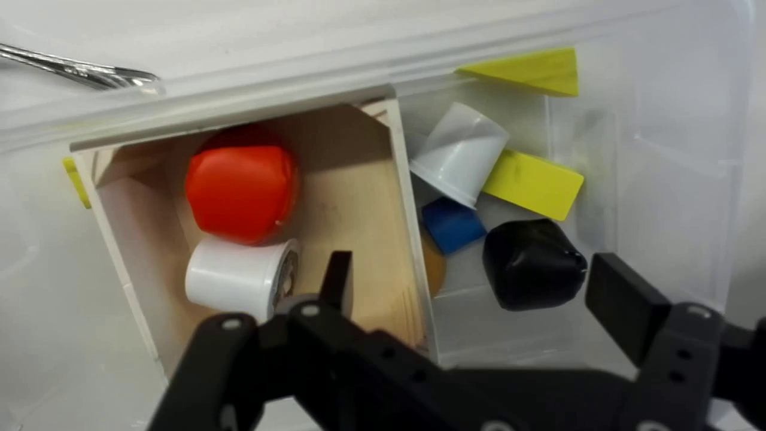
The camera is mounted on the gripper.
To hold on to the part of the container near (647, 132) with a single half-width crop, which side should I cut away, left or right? Left
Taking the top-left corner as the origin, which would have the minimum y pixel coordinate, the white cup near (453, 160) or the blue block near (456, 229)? The white cup
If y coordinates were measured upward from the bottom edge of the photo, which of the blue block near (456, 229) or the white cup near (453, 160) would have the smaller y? The blue block
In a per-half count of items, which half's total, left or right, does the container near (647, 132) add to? Right
